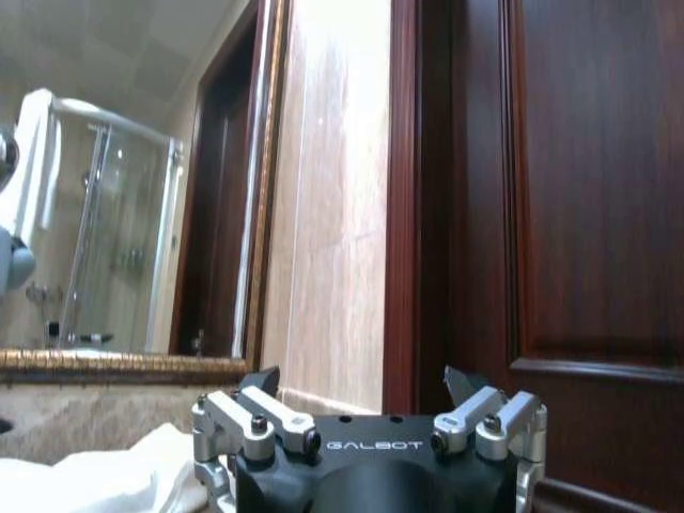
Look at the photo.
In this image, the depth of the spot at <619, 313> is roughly 19 inches.
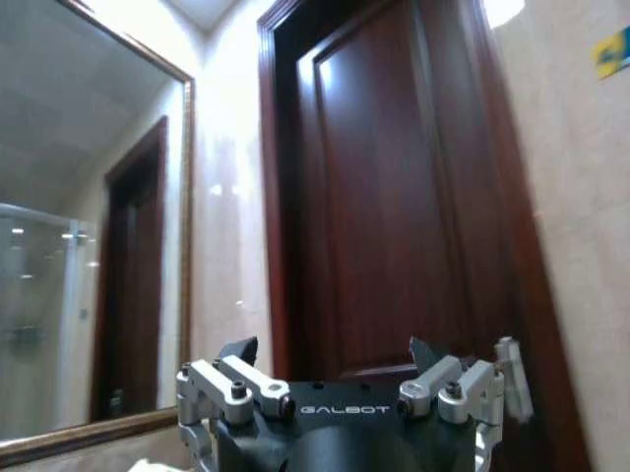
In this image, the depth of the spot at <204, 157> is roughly 57 inches.
